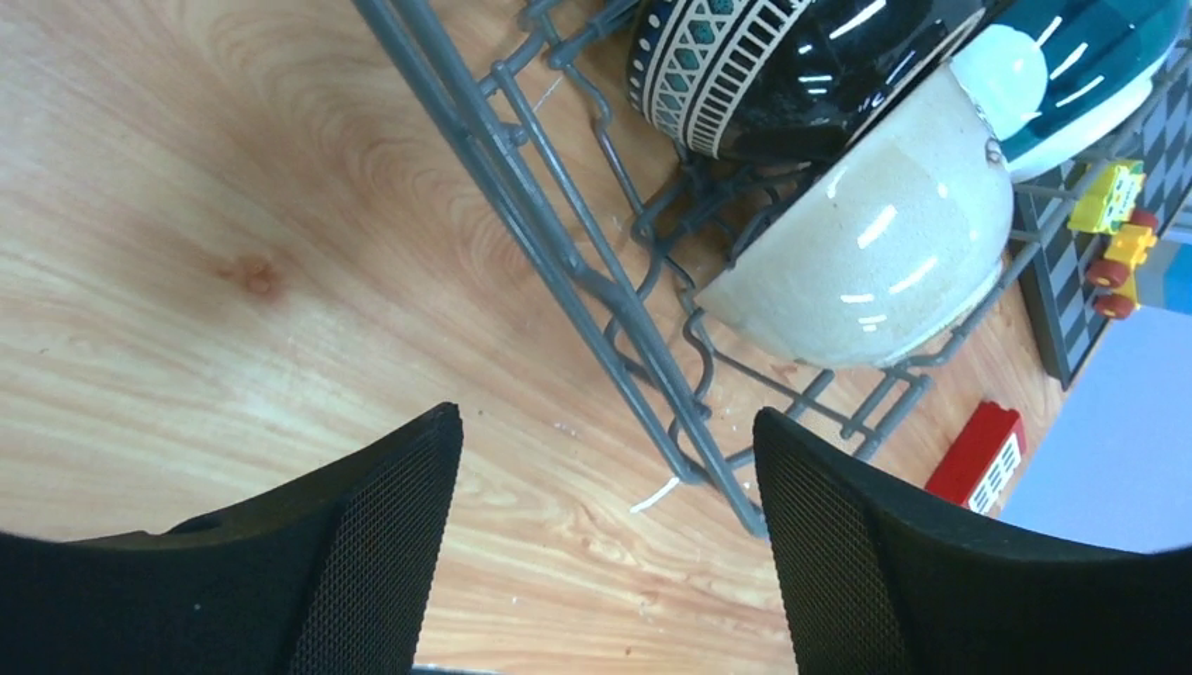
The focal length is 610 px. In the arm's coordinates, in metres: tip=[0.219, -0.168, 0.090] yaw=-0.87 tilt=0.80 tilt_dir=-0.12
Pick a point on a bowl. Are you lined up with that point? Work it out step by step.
Bowl: at (870, 266)
Spot straight below the gripper: (460, 325)
Error right in the image ≈ 0.088 m
Error up in the image ≈ 0.030 m
Image right, in the arm's axes = (cos(yaw), sin(yaw)) = (cos(-0.87), sin(-0.87)) = (0.645, -0.764)
Image up, in the arm's axes = (-sin(yaw), cos(yaw)) = (0.764, 0.645)
Move = error right × image right + error up × image up = 0.088 × (0.645, -0.764) + 0.030 × (0.764, 0.645) = (0.080, -0.048) m
New position = tip + move = (0.219, -0.168) + (0.080, -0.048) = (0.299, -0.216) m
Length of the move = √(0.080² + (-0.048)²) = 0.093 m
Lined up (within 0.02 m)? 0.093 ≥ 0.02, so no
